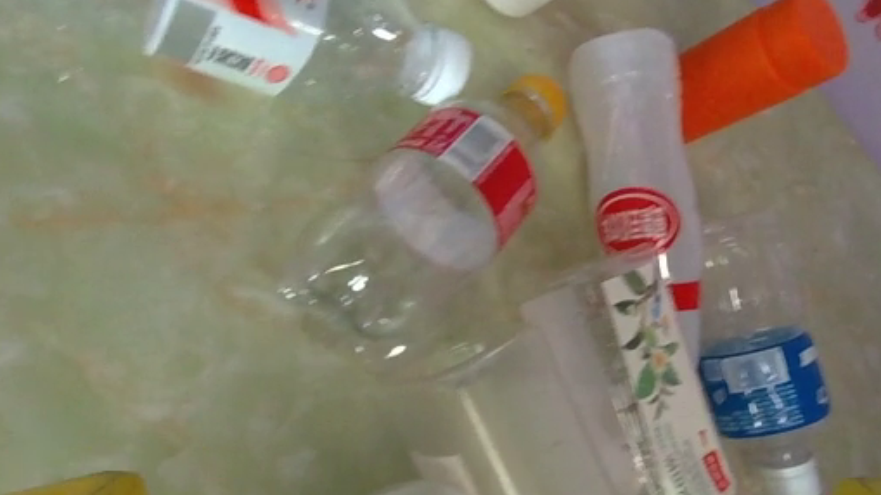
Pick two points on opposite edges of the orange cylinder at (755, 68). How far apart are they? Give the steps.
True size ~ 5.0 cm
Edge pixels: (733, 23), (774, 105)
Apparent size = sqrt((774 - 733)**2 + (105 - 23)**2) = 92 px
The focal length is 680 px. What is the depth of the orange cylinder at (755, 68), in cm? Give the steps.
Distance from the camera = focal length * true size / apparent size = 680 * 5.0 / 92 = 37.0 cm
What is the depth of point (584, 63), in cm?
34.8
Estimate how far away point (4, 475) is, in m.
0.202
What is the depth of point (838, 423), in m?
0.482
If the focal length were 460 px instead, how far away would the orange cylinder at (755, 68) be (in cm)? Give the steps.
Distance from the camera = focal length * true size / apparent size = 460 * 5.0 / 92 = 25.0 cm
